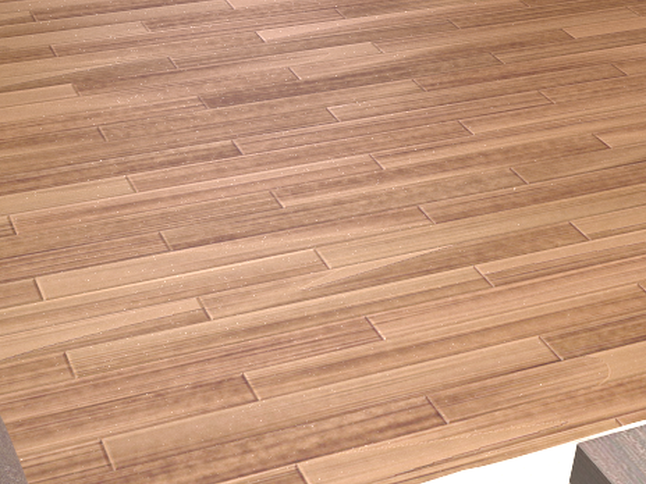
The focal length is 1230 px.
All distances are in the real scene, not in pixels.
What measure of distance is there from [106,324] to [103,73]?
3.71ft

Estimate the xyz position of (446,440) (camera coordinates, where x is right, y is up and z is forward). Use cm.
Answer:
(21, -34, 210)

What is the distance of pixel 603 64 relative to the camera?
3.45 meters

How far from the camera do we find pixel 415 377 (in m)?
2.24

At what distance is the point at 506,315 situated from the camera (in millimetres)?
2420

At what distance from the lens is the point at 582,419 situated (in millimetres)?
2163

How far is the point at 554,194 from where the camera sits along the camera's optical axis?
9.29ft

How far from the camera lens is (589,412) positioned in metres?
2.18

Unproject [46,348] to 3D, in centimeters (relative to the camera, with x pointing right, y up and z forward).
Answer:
(-51, -20, 227)

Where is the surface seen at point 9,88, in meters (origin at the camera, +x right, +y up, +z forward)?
(-0.81, 0.40, 3.18)

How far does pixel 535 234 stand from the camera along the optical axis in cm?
268

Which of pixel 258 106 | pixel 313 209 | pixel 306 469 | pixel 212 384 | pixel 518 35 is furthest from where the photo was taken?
pixel 518 35

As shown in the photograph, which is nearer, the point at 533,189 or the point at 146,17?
the point at 533,189

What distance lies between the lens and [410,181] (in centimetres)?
285

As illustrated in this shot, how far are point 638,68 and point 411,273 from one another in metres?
1.26

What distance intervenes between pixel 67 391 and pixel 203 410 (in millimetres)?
248

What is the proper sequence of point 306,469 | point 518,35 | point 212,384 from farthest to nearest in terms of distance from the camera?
point 518,35, point 212,384, point 306,469

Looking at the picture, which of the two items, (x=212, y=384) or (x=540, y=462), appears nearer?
(x=540, y=462)

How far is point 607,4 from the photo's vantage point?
3.83 meters

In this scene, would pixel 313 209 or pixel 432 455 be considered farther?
pixel 313 209

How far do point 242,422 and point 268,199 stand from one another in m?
0.76

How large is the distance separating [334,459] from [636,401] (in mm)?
572

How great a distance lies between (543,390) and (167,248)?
2.76 ft
